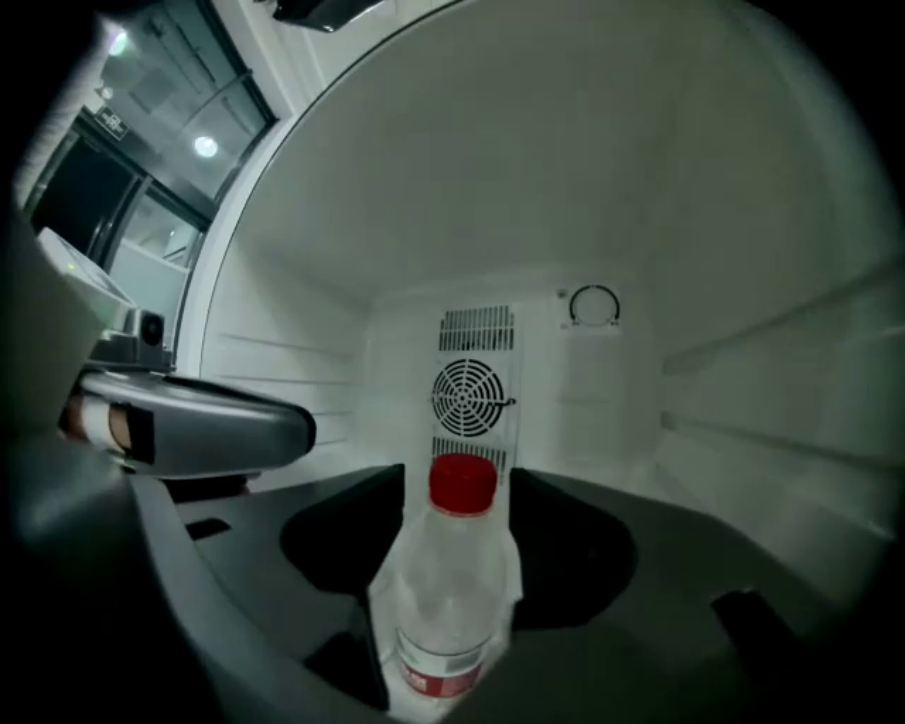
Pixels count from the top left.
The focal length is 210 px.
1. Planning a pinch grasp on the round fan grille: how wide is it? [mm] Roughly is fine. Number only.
77
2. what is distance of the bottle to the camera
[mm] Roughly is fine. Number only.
197
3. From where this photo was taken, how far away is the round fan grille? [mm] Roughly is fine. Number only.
207
